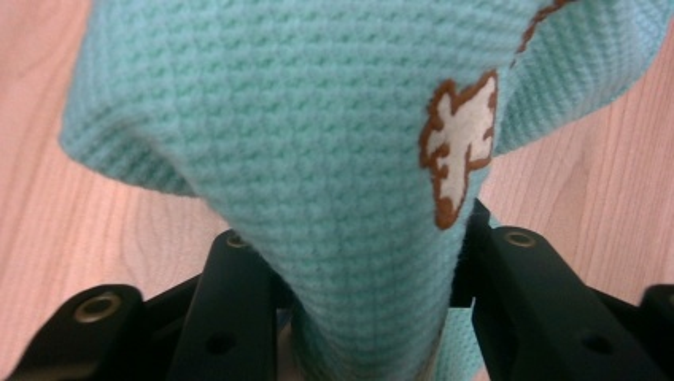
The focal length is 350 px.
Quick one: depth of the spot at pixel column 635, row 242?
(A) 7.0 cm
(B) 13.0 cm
(B)

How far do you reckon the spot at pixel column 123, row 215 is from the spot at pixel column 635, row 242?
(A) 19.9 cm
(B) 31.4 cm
(A)

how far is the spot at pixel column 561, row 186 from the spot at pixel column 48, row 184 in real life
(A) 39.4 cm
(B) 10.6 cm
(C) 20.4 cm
(C)

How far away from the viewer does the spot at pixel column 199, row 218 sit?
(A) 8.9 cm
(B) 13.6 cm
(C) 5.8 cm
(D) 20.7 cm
(B)

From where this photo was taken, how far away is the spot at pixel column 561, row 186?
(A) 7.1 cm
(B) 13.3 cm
(B)

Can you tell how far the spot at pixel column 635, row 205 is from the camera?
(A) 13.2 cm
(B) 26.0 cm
(A)

